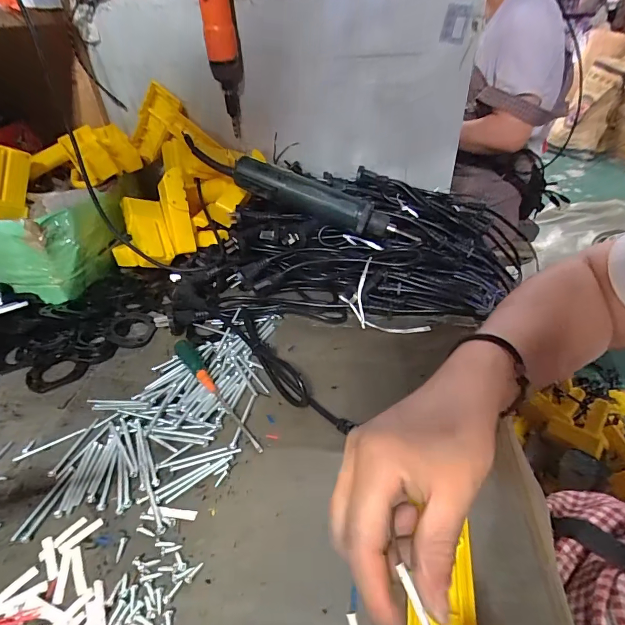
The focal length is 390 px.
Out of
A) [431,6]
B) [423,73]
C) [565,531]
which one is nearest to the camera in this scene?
[565,531]

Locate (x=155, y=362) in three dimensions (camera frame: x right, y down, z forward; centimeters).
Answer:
(-16.9, 5.3, 41.7)

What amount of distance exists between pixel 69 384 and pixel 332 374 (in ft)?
0.88

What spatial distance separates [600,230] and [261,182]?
4.979ft

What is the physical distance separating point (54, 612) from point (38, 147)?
2.041ft

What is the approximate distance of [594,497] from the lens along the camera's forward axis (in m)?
0.41

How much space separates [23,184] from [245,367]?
1.253 feet

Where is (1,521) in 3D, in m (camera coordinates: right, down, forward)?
(-0.231, 0.155, 0.288)

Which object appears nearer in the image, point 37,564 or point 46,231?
point 37,564

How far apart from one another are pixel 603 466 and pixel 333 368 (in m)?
0.86

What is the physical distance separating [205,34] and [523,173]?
2.736ft

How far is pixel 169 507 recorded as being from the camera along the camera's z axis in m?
0.29

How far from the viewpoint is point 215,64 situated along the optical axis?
51.8 cm

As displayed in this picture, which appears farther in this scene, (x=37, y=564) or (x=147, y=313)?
(x=147, y=313)

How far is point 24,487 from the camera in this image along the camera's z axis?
308mm

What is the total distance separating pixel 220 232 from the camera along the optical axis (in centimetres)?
55.6

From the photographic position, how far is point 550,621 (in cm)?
22.9

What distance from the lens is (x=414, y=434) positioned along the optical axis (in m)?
0.18

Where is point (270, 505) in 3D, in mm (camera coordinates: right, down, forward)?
(-31, 141, 289)

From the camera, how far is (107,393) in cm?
38.6

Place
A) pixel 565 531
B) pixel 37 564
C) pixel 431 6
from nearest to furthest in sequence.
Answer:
pixel 37 564 → pixel 565 531 → pixel 431 6

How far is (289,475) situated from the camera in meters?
0.31

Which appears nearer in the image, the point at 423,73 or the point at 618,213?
the point at 423,73
